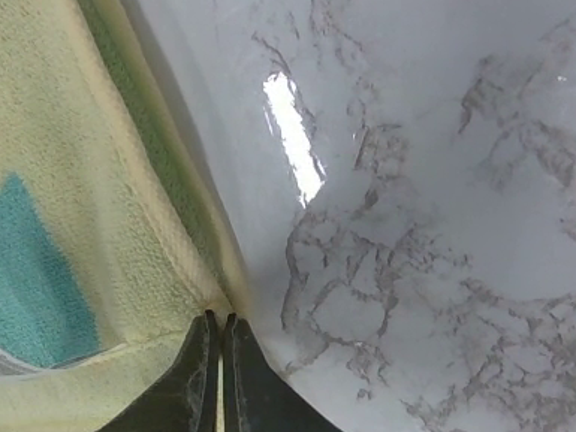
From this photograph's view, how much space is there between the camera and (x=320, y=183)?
133mm

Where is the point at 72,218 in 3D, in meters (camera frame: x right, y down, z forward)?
(-0.058, 0.001, 0.152)

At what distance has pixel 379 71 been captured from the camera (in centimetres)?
12.1

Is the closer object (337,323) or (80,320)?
(337,323)

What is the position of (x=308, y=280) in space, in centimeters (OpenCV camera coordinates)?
(0.5, 1.6, 14.2)

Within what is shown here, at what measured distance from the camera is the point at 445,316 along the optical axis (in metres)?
0.135

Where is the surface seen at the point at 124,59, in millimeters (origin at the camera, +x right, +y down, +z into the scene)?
(-38, -36, 134)

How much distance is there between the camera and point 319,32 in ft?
0.399

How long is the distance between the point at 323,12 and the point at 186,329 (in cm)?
8.5

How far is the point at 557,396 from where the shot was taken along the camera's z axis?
13.3cm

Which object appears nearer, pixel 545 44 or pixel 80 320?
pixel 545 44

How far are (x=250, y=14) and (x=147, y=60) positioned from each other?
28 millimetres

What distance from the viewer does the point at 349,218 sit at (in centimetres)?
13.4

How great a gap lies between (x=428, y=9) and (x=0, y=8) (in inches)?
3.90

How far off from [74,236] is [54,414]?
0.229 ft

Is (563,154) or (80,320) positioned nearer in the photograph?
(563,154)

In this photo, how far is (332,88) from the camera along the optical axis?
125mm

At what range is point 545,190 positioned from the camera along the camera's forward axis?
0.390 ft

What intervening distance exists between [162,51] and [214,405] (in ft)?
0.268

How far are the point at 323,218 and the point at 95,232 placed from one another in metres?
0.061

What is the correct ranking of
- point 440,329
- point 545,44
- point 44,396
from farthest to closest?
1. point 44,396
2. point 440,329
3. point 545,44

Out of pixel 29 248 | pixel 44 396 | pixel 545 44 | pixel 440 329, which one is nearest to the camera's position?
pixel 545 44

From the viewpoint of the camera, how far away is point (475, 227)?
12.6 centimetres
